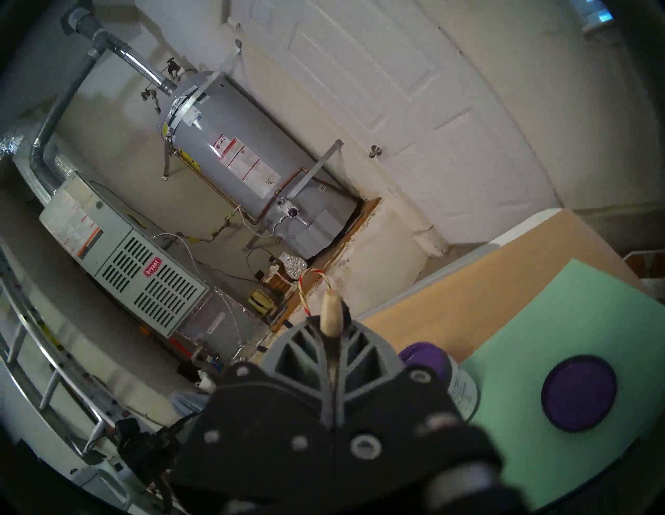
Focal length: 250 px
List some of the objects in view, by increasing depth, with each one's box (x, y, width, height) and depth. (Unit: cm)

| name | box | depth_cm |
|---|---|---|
| purple round lid | [398, 342, 47, 38] | 25.7 |
| white door | [231, 0, 327, 243] | 100.9 |
| gray water heater | [161, 72, 195, 187] | 151.9 |

